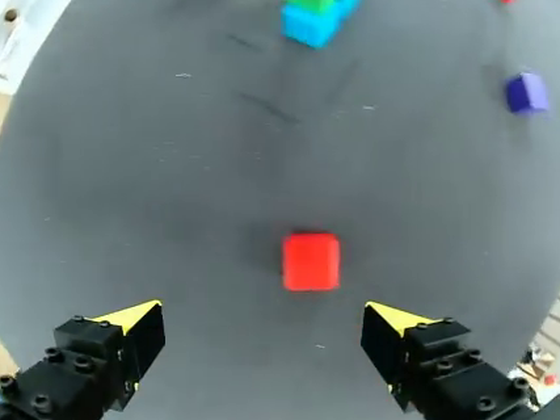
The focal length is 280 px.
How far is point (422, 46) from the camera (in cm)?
16.6
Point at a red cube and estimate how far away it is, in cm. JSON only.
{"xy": [311, 252], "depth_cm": 15.9}
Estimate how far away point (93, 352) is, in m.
0.061
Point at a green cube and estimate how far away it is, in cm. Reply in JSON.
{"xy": [318, 3], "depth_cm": 13.2}
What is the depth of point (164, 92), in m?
0.197
